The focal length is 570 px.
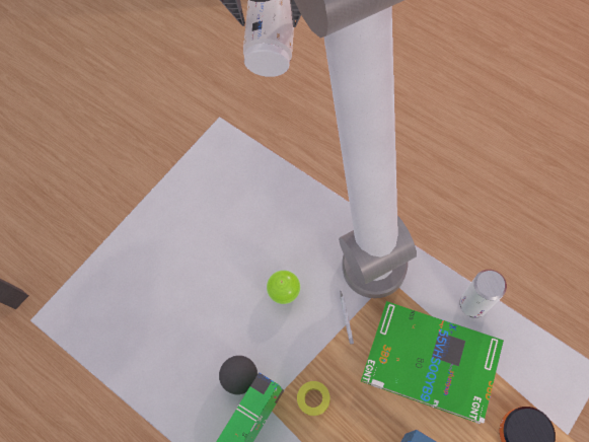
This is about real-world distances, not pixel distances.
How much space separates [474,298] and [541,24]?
192.7cm

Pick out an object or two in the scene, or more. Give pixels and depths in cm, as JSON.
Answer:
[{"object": "book", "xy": [433, 362], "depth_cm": 96.6}, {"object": "jar", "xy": [269, 35], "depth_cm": 90.0}]

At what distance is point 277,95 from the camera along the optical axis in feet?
7.79

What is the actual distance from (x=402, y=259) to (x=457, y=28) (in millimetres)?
1816

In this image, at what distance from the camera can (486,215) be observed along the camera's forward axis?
209.2cm

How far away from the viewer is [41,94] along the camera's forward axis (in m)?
2.47

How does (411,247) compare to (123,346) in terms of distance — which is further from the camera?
(123,346)

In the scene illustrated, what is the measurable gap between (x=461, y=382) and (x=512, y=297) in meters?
1.12

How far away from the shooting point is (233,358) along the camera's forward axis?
3.198ft

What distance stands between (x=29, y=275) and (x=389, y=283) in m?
1.61

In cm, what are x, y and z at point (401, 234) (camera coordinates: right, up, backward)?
(17.8, -2.3, -92.8)

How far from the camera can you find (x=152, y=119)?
2.38m

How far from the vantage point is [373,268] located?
3.043ft

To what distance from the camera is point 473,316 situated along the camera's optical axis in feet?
3.31

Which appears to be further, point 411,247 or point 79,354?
point 79,354

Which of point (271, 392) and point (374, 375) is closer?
point (271, 392)

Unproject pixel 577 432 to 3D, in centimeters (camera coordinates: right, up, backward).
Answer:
(91.9, -68.7, -177.5)

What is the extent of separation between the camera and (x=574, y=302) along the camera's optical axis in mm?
1938
